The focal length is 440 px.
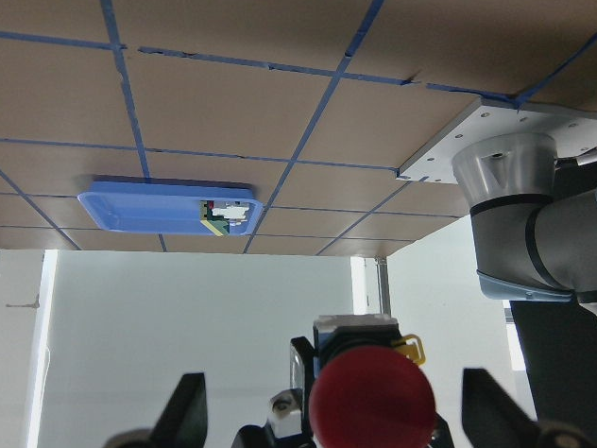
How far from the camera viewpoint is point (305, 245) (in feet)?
4.278

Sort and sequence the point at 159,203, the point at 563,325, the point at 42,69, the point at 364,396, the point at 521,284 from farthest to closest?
the point at 563,325
the point at 159,203
the point at 521,284
the point at 42,69
the point at 364,396

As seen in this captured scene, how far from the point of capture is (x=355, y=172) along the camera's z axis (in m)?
0.779

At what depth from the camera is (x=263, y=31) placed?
42.9 cm

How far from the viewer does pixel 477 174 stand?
25.89 inches

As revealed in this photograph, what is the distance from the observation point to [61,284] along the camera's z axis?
2217 millimetres

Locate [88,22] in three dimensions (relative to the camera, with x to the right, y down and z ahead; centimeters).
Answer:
(-19.8, -19.0, 41.0)

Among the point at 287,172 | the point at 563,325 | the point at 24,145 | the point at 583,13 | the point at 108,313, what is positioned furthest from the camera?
the point at 108,313

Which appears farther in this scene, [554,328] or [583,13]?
[554,328]

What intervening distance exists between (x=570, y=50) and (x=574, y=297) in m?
0.307

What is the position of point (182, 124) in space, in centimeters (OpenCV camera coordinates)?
(-15.8, -13.6, 59.8)

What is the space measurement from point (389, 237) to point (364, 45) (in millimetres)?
849

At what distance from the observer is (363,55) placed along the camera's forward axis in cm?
46.8

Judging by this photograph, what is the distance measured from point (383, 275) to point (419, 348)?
1.331 metres

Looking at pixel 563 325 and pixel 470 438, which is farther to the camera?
pixel 563 325

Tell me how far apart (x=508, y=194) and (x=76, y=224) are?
0.914 meters

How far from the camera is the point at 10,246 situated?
3.940 ft

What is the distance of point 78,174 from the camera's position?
74.9cm

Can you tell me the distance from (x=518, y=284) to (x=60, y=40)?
2.034 feet

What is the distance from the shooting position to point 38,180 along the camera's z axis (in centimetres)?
76.6

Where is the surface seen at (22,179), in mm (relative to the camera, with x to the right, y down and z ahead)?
(-479, -78, 760)

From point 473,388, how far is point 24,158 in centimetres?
74.3

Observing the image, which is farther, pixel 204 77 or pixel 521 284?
pixel 521 284
